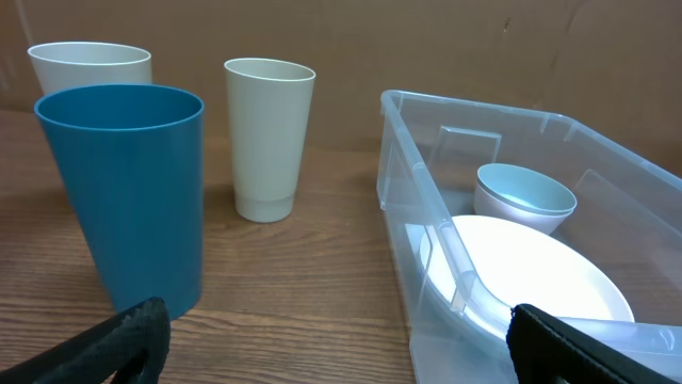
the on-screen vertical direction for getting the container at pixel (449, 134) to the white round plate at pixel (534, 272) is down
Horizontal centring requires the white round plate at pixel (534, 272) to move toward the left.
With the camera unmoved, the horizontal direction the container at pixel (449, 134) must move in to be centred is left.
